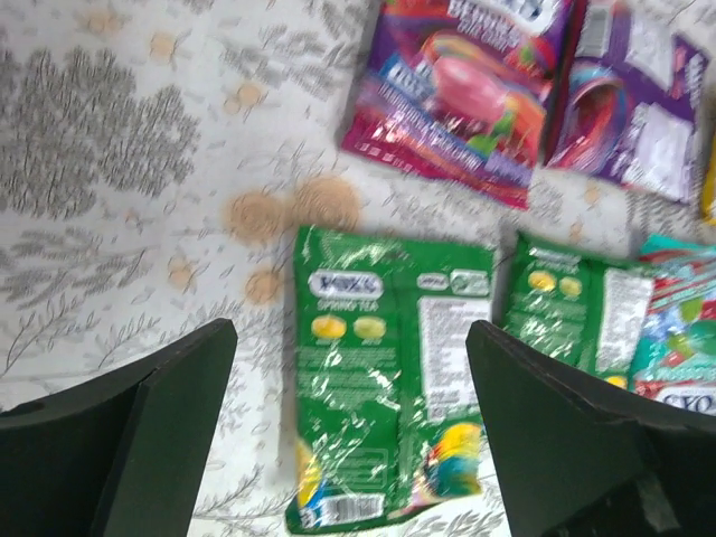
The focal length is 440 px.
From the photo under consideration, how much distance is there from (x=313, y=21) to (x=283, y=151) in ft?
0.256

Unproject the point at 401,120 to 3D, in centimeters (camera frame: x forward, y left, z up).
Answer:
(24.7, -2.3, 8.8)

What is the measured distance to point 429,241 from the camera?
274 millimetres

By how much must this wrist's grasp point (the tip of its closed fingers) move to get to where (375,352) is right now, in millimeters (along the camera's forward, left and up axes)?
(94, -12, -25)

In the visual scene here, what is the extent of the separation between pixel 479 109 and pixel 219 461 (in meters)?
0.256

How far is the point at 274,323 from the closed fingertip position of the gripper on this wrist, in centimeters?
11.1

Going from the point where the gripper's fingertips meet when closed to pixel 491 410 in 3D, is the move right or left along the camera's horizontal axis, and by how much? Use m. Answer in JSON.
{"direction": "right", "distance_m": 0.042}

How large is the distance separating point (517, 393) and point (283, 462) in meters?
0.191

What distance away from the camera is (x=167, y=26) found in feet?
0.728

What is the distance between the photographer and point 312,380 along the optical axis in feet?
0.774

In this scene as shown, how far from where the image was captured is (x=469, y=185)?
0.271 m

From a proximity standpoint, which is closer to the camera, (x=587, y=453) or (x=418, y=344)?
(x=587, y=453)

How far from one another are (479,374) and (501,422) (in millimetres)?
22

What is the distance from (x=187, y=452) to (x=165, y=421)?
0.017m

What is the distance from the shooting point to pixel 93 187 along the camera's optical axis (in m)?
0.214

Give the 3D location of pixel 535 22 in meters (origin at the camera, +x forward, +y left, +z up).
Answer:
(0.281, -0.115, 0.165)

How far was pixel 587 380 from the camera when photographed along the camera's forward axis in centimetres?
9.3

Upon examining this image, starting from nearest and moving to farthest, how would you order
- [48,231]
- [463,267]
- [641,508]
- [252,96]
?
[641,508], [48,231], [252,96], [463,267]

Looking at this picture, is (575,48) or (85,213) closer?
(85,213)

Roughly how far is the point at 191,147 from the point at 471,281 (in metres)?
0.181

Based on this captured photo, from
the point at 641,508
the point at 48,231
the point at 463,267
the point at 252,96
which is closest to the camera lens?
the point at 641,508

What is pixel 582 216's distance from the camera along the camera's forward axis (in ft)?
1.084

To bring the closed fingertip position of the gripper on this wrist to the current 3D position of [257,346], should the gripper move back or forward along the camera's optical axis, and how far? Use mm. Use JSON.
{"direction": "forward", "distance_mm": 99}

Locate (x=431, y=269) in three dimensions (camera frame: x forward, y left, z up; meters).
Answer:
(0.265, -0.043, 0.003)

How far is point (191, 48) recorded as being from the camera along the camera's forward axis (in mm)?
227

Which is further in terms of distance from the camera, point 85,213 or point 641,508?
point 85,213

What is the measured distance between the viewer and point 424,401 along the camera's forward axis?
25.1 centimetres
